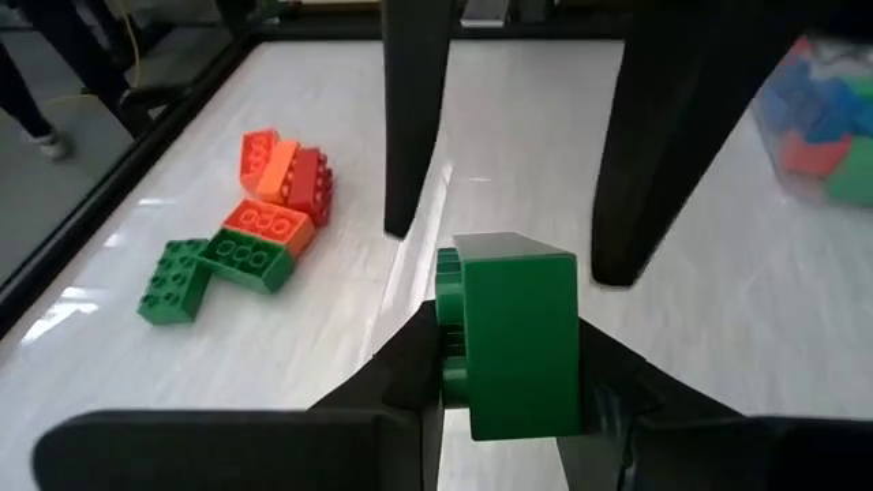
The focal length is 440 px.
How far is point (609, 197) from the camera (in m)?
0.094
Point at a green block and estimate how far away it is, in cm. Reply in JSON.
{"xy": [171, 300], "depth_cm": 30.2}
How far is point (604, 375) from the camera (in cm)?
6.8
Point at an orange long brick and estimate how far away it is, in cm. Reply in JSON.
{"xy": [274, 184], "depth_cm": 35.4}
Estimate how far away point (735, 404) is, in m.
0.245
